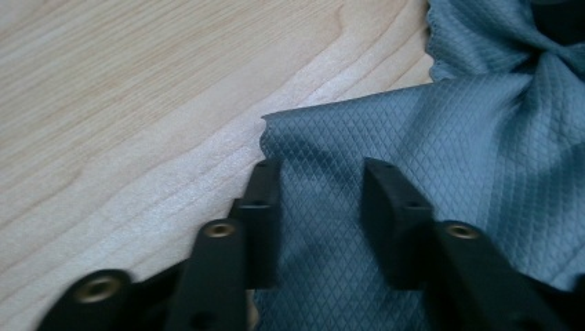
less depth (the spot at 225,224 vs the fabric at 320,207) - the spot at 225,224
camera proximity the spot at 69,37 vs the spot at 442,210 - the spot at 442,210
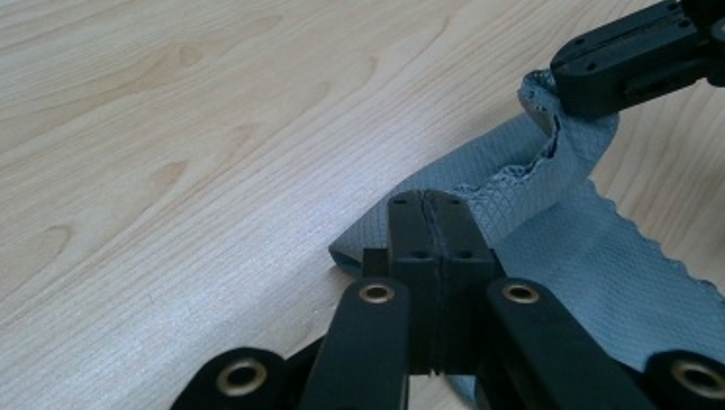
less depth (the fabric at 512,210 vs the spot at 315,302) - the fabric at 512,210
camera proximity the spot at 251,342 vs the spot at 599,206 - the spot at 251,342
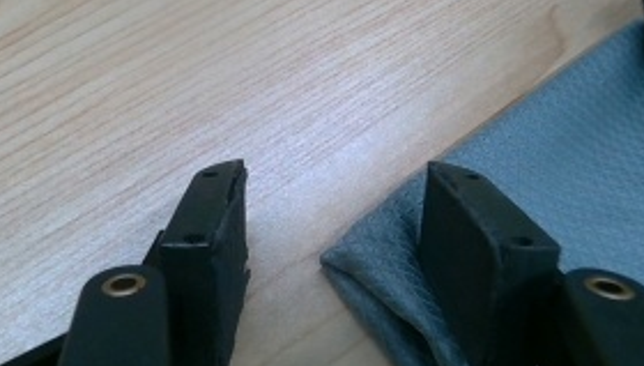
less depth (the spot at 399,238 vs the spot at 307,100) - the spot at 399,238
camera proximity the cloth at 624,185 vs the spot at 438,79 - the cloth at 624,185
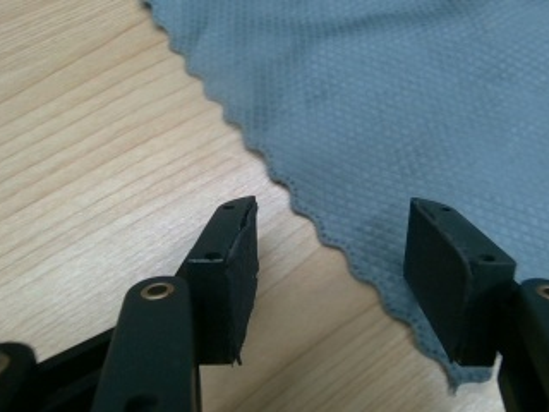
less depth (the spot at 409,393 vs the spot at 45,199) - the spot at 409,393
